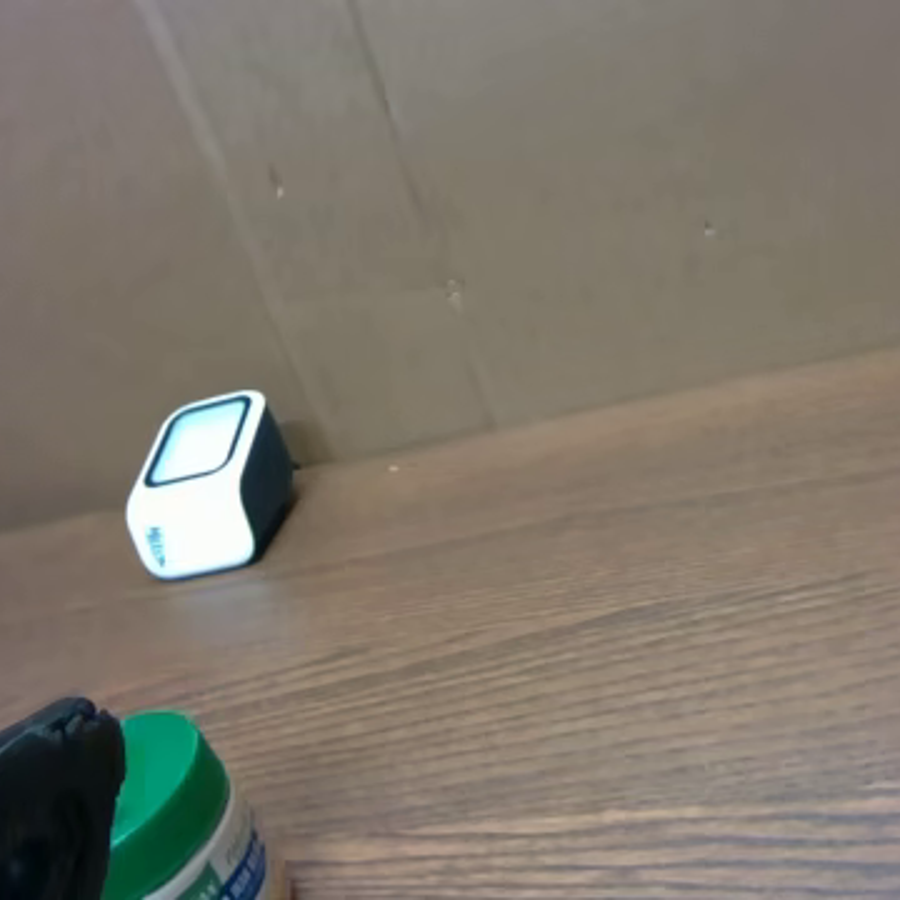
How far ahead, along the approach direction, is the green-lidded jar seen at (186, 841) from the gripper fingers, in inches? 4.2
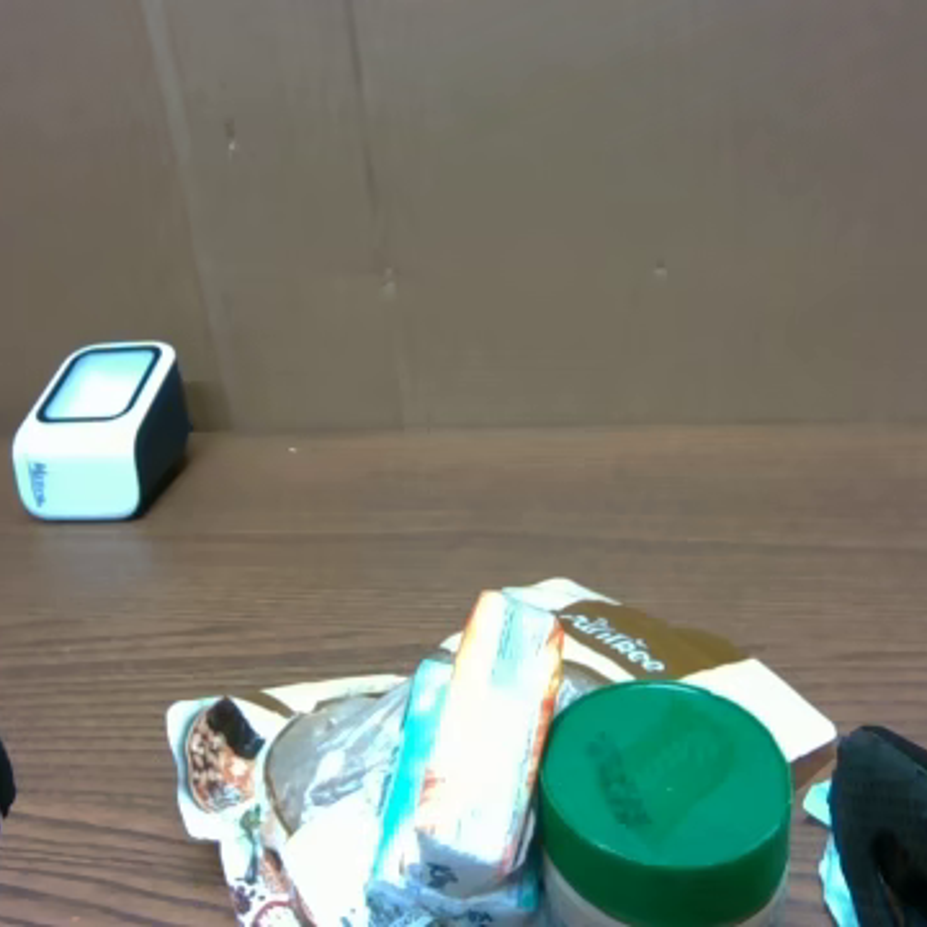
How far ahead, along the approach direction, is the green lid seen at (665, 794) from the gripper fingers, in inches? 3.3
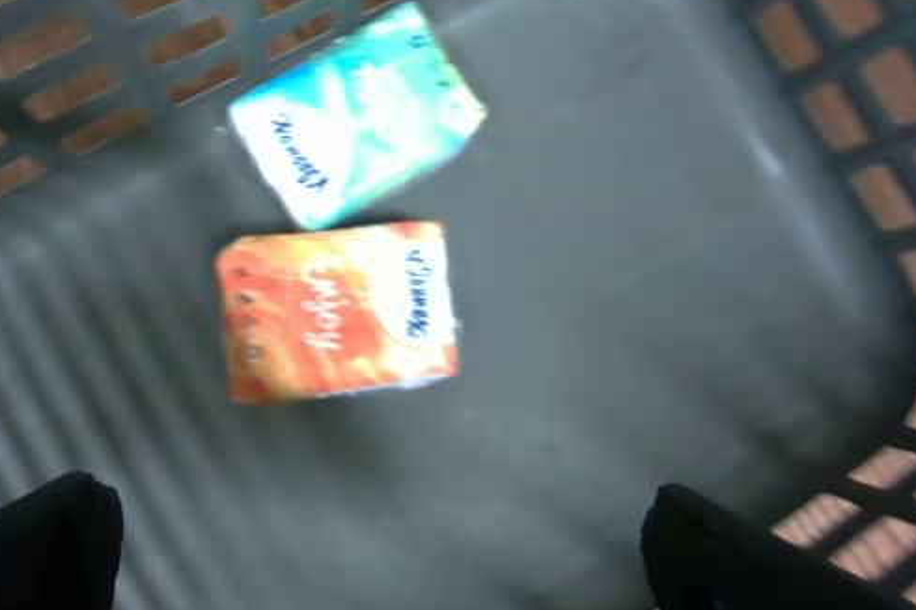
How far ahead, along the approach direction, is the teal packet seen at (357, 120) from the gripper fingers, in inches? 5.3
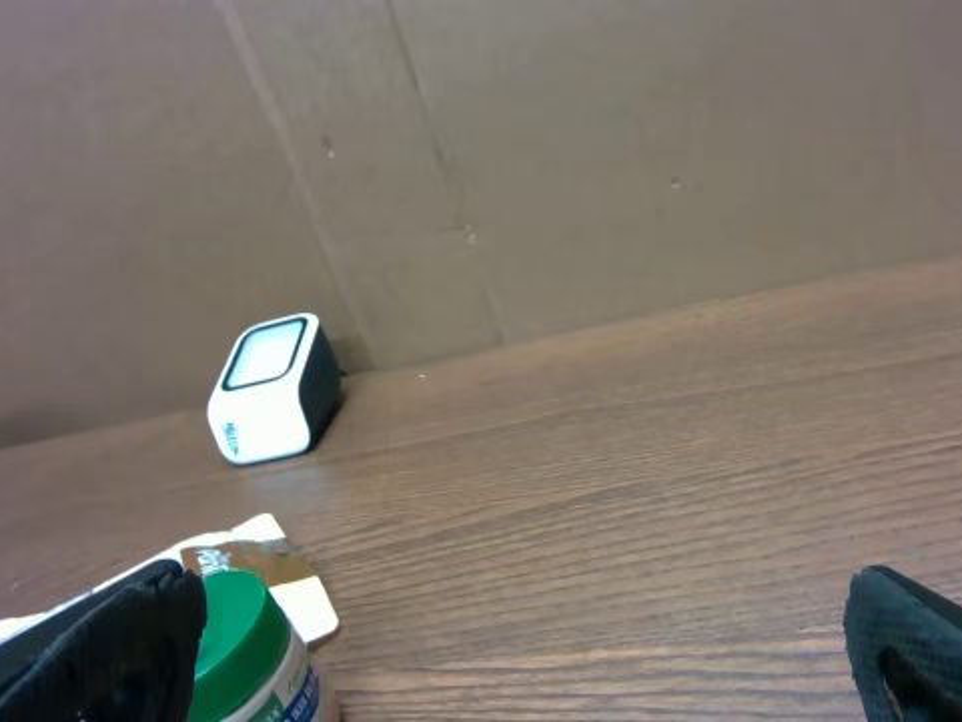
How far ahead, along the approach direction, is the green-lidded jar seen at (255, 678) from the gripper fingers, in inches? 4.2
